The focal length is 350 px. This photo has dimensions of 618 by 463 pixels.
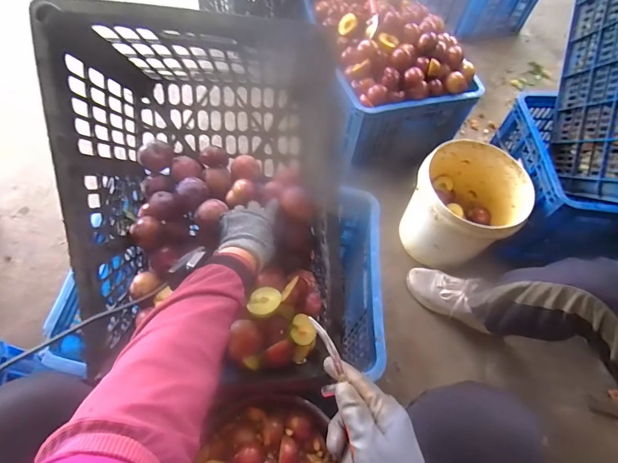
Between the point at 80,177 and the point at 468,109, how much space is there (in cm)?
92.7

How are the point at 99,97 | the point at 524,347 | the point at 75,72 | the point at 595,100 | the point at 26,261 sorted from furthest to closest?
the point at 26,261 > the point at 524,347 > the point at 595,100 > the point at 99,97 > the point at 75,72

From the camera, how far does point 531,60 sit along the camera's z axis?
4.917 feet

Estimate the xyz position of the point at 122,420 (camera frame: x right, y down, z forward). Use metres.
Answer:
(-0.126, 0.127, 0.235)

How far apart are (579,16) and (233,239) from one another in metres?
1.00

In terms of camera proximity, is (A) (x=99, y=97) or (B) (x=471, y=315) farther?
(B) (x=471, y=315)

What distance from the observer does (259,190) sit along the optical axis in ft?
2.05

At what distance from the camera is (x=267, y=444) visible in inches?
21.43

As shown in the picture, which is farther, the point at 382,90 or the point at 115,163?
the point at 382,90

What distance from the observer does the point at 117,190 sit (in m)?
0.55

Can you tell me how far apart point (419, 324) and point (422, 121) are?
1.748 ft

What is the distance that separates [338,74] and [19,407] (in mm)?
834

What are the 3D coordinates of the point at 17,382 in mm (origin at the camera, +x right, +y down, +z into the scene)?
(-309, 160, 369)

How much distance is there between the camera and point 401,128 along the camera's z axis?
86.8cm

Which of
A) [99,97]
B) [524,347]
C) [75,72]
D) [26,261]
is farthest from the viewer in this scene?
[26,261]

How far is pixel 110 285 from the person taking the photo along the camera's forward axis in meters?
0.51

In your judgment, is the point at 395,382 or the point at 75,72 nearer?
the point at 75,72

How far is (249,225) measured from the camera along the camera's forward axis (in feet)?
1.71

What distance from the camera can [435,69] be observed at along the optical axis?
874 mm

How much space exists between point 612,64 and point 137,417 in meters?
1.05

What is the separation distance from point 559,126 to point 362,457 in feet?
3.23

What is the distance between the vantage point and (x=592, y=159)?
2.641ft

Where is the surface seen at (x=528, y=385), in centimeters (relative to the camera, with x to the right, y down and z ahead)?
(56.2, 39.5, 89.0)
